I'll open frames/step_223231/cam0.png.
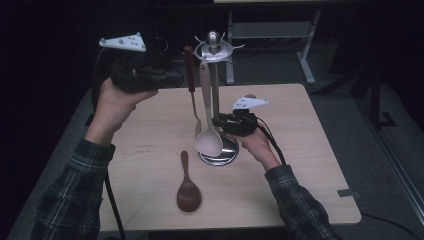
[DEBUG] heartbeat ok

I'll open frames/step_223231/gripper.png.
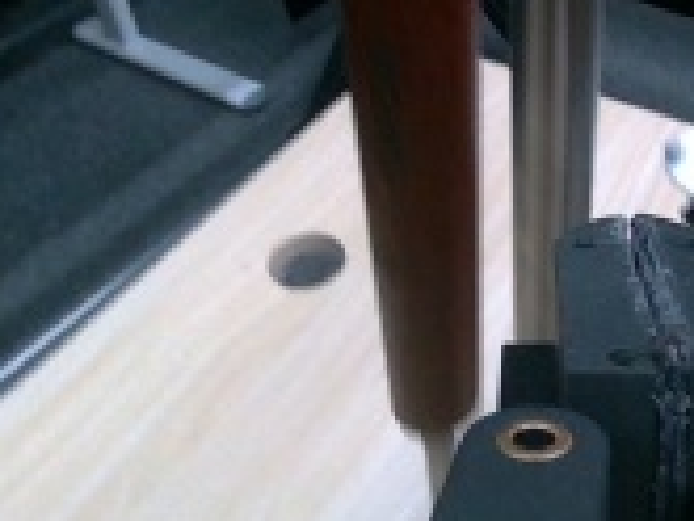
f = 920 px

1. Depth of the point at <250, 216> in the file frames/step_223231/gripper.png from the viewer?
about 65.6 centimeters
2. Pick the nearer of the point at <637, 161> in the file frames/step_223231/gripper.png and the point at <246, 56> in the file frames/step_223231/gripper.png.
the point at <637, 161> in the file frames/step_223231/gripper.png
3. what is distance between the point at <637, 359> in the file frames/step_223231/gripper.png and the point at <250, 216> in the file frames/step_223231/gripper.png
about 58.5 centimeters
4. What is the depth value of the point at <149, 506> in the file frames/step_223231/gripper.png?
about 51.1 centimeters
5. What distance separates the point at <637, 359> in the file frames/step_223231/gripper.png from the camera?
about 7.9 centimeters
